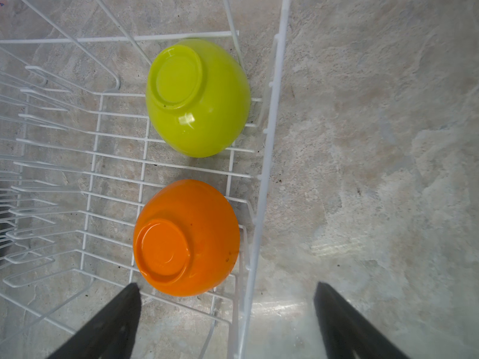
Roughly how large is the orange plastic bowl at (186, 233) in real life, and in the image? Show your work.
Real span ≈ 10.3 cm
Opposite edges: (152, 197), (220, 282)
Apparent span = √((220 − 152)² + (282 − 197)²) = 109 px
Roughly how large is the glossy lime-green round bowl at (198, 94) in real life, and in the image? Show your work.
Real span ≈ 9.8 cm
Opposite edges: (153, 124), (242, 70)
Apparent span = √((242 − 153)² + (124 − 70)²) = 104 px
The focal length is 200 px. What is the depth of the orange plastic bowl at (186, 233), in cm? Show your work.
Distance from the camera = focal length × real span ÷ apparent span = 200 × 10.3 ÷ 109 = 18.9 cm
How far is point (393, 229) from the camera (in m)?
0.196
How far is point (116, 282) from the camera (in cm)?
27.3
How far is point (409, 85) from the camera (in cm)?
19.4
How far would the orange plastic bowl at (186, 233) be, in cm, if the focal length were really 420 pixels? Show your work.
Distance from the camera = focal length × real span ÷ apparent span = 420 × 10.3 ÷ 109 = 39.7 cm
